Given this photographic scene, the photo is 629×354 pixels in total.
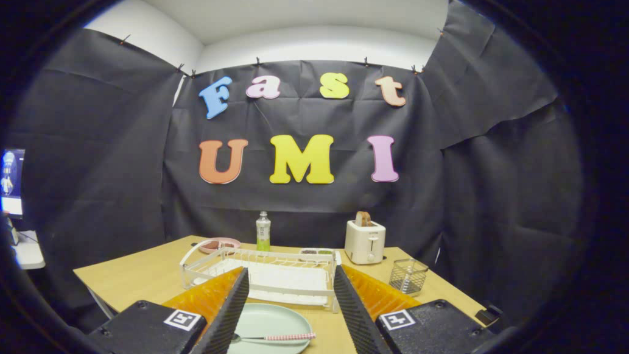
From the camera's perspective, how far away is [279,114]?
3.647 feet

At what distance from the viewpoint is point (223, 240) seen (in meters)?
0.849

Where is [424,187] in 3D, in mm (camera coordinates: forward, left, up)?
(1038, -658, -56)

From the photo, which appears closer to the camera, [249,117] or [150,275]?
[150,275]

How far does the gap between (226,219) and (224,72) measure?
119.4 centimetres

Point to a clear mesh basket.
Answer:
(408, 276)

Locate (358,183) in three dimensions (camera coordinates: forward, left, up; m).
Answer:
(1.051, -0.239, -0.039)

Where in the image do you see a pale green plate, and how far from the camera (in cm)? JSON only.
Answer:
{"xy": [270, 321], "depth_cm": 26.4}

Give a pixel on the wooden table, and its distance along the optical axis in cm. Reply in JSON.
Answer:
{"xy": [142, 276], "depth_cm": 31.8}

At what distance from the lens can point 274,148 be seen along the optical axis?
42.51 inches

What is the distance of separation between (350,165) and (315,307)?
0.854 m

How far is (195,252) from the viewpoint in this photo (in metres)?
0.629

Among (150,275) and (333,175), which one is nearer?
(150,275)

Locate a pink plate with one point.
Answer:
[220, 245]

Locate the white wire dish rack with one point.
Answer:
(264, 270)

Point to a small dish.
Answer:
(318, 251)

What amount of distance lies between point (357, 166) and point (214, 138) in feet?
2.861

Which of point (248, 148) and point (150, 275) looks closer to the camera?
point (150, 275)

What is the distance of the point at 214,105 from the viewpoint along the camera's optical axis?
1.091m

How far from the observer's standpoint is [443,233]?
952 mm

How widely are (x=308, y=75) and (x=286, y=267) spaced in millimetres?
1283

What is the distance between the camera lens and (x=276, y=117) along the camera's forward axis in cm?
110.9

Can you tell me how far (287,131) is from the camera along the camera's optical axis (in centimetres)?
109.9
